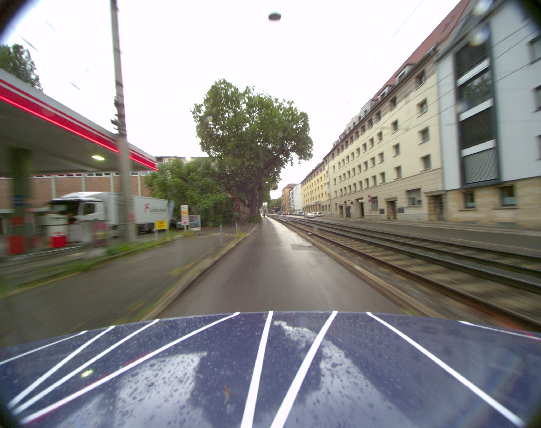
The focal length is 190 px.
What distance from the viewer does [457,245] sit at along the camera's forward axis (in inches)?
359

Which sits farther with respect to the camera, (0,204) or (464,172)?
(0,204)

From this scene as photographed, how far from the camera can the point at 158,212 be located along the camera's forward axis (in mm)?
19986

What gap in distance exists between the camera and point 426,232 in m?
15.0

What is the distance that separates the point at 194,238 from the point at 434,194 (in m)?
23.3

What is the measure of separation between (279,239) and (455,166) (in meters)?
17.7

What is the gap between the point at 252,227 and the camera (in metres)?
22.5

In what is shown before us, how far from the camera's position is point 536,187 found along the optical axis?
40.3ft

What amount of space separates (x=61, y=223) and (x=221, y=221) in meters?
14.8

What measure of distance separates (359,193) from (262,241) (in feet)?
93.6

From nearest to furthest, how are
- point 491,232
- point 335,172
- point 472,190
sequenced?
1. point 491,232
2. point 472,190
3. point 335,172

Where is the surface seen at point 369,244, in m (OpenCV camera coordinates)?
(5.34, 1.54, 10.35)

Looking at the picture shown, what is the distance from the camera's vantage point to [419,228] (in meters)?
18.0

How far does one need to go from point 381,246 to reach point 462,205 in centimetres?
1384

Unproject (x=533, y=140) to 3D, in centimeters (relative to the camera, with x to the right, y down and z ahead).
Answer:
(1678, -486, 1219)

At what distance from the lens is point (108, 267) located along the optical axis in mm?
6268

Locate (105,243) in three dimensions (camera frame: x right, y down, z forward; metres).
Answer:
(-6.01, 1.00, 6.86)

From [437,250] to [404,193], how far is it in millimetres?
18059

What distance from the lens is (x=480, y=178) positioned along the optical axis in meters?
15.3

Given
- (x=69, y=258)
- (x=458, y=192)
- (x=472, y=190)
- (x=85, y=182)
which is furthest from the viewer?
(x=85, y=182)

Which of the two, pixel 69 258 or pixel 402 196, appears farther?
pixel 402 196

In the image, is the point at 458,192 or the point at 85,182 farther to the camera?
the point at 85,182

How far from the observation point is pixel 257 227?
73.1 feet
